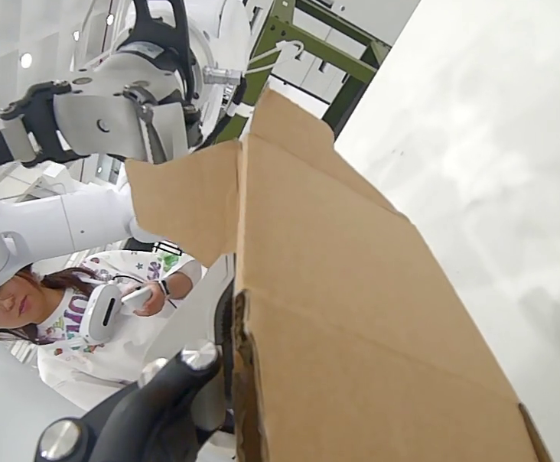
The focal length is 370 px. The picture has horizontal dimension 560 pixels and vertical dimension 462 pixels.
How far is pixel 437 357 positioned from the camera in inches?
3.33

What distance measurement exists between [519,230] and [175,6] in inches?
10.75

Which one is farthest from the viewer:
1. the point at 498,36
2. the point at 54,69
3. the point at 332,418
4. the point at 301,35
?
the point at 54,69

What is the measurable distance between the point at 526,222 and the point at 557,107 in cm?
8.3

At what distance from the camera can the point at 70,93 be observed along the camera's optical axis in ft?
0.656

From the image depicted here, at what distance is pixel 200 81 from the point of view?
0.269m

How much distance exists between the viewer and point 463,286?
11.08 inches

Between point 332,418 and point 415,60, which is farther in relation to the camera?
point 415,60

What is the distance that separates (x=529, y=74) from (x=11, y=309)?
97.9cm

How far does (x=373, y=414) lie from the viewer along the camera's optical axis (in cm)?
6.5

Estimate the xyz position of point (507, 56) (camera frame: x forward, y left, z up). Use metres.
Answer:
(0.312, -0.194, 0.150)

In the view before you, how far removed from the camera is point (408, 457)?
0.062m

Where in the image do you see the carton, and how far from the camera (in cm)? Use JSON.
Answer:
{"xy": [372, 360], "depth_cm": 7.4}

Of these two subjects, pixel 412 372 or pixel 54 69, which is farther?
pixel 54 69

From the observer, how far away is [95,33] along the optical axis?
5505mm

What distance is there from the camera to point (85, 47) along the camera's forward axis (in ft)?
17.787

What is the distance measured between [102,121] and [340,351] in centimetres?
20.0

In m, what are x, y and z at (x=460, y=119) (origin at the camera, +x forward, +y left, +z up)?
(0.348, -0.169, 0.106)
